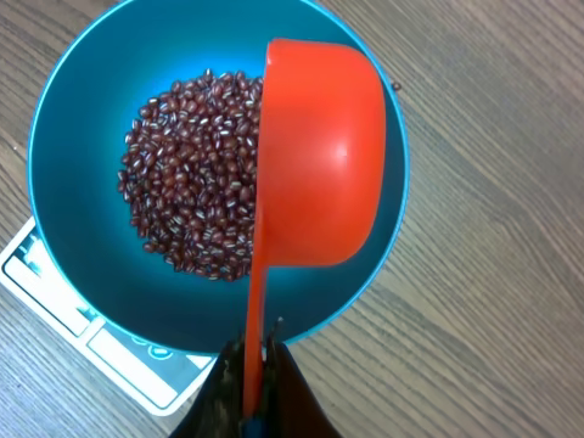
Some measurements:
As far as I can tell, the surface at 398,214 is 0.177 meters from the camera.
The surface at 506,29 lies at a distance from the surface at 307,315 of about 0.262 meters.
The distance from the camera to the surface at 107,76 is 0.189 meters.
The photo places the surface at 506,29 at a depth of 0.297 meters.
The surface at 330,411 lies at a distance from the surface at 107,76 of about 0.256 meters.
